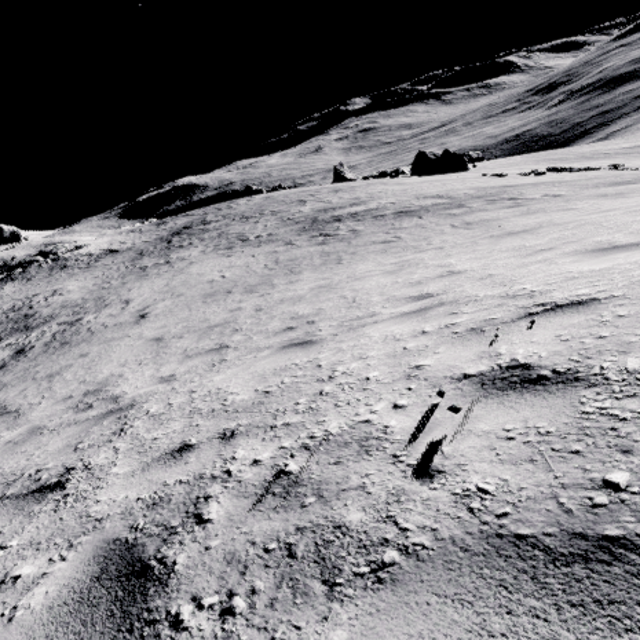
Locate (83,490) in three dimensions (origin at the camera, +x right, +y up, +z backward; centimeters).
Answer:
(-168, -123, -318)

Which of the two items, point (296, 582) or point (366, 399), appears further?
point (366, 399)

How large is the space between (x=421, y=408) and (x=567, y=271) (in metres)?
3.00

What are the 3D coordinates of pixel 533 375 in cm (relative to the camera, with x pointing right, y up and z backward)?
(103, -27, -202)

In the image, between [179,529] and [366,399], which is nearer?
[179,529]

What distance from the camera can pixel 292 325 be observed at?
7389 mm

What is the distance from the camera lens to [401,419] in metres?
2.16

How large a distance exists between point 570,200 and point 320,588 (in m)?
14.7

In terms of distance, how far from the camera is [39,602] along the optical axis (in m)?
1.92

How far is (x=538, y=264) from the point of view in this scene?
5.72m

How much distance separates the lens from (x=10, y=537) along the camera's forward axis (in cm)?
287

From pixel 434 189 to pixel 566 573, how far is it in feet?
86.6

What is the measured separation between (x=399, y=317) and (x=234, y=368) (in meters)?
2.16

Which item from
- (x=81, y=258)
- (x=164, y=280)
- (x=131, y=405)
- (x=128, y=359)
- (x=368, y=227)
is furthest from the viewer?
(x=81, y=258)

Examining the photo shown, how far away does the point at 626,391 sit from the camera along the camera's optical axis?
1.58 metres

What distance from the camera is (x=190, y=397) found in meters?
4.77

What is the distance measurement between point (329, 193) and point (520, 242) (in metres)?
30.9

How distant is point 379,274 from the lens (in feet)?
30.4

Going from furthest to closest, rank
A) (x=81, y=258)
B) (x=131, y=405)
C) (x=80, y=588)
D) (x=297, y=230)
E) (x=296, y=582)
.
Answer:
(x=81, y=258), (x=297, y=230), (x=131, y=405), (x=80, y=588), (x=296, y=582)

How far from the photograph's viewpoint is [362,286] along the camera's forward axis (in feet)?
27.3

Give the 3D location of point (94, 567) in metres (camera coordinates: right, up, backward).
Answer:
(-1.03, -1.15, -2.01)

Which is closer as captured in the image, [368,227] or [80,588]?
[80,588]

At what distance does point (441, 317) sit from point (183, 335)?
23.8ft
